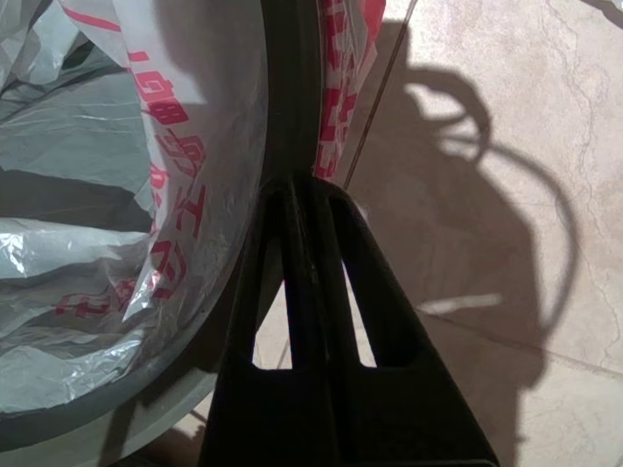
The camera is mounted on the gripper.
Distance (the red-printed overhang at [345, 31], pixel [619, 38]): 30 centimeters
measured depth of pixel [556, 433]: 48 centimeters
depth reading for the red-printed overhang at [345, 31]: 13 centimeters
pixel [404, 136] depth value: 39 centimeters
